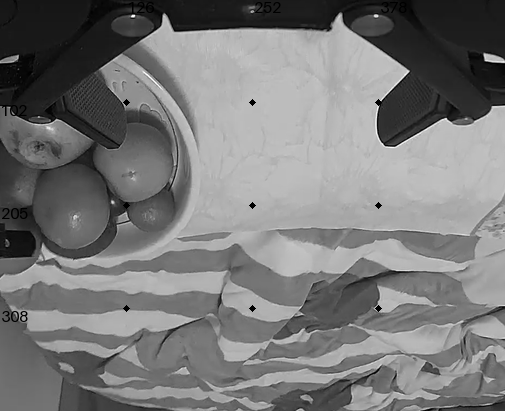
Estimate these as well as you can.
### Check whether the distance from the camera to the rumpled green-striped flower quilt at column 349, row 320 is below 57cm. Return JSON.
{"answer": false}

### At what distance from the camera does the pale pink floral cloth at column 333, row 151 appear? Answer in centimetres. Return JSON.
{"answer_cm": 29.3}

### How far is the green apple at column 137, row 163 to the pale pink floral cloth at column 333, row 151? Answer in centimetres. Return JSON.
{"answer_cm": 13.9}

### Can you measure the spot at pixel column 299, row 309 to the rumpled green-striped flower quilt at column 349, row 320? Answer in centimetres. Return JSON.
{"answer_cm": 12.5}

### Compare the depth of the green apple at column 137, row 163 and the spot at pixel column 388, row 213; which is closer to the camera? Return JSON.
{"answer": "green apple at column 137, row 163"}

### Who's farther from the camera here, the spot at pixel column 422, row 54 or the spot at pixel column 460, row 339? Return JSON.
{"answer": "spot at pixel column 460, row 339"}

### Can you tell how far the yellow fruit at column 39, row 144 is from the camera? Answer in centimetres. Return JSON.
{"answer_cm": 21.5}

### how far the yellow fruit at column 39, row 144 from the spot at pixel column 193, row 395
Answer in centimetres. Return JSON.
{"answer_cm": 99.1}

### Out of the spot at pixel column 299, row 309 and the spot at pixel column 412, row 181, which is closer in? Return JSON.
{"answer": "spot at pixel column 412, row 181"}

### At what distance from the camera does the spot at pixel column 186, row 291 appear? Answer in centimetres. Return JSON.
{"answer_cm": 73.7}

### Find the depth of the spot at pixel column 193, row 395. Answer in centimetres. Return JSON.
{"answer_cm": 103.3}

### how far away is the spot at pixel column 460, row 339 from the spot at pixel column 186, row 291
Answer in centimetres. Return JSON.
{"answer_cm": 60.4}

